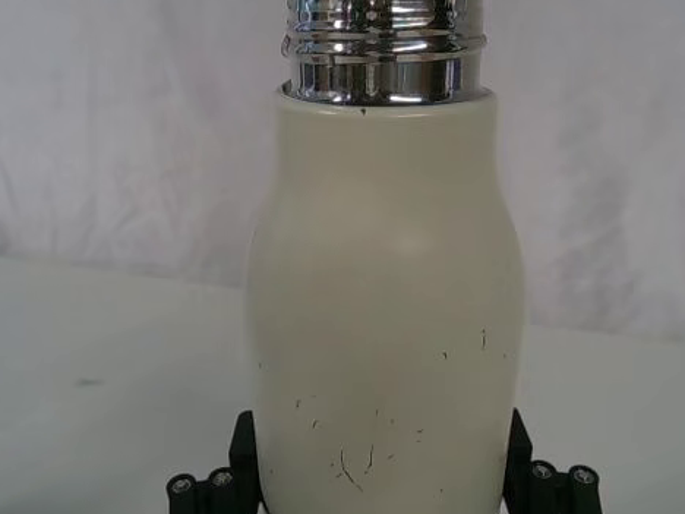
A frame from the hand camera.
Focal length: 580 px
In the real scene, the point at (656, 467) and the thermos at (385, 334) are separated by 27.3 cm, point to point.
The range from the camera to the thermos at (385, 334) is 11.9 cm.
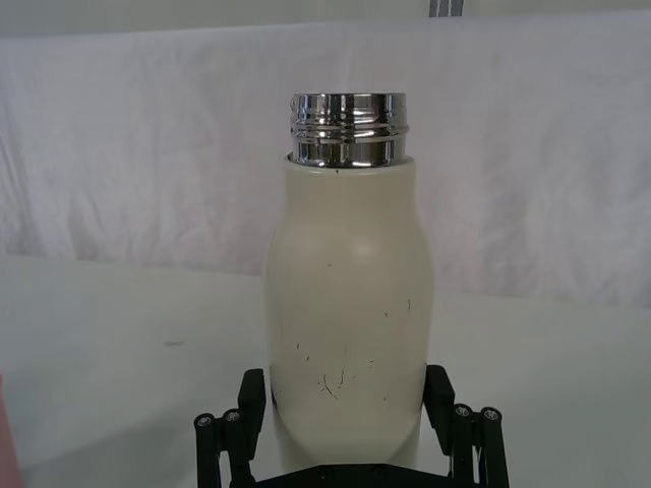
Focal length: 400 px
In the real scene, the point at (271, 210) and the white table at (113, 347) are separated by 26.2 cm, point to point.
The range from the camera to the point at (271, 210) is 55.9 cm.
